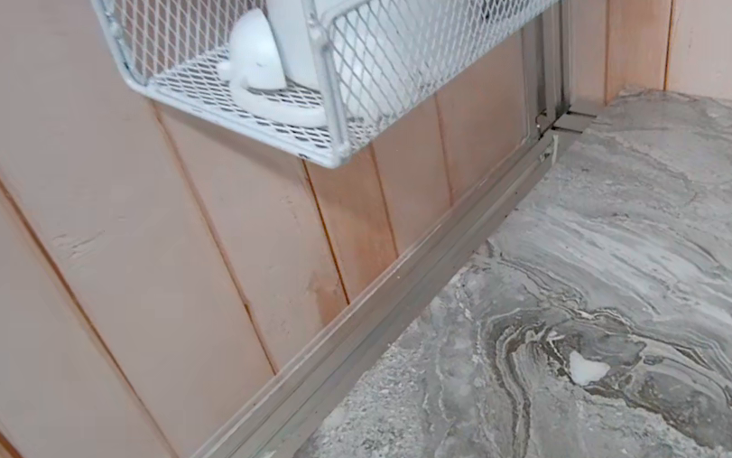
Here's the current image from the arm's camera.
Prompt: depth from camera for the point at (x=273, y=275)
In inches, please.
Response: 14.6in

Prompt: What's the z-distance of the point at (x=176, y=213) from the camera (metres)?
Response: 0.325m

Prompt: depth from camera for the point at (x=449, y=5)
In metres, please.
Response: 0.241m

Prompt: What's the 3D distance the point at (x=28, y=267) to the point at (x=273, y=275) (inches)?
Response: 4.7in

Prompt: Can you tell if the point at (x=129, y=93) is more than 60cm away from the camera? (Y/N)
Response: N

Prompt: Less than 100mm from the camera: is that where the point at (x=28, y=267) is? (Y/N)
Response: N

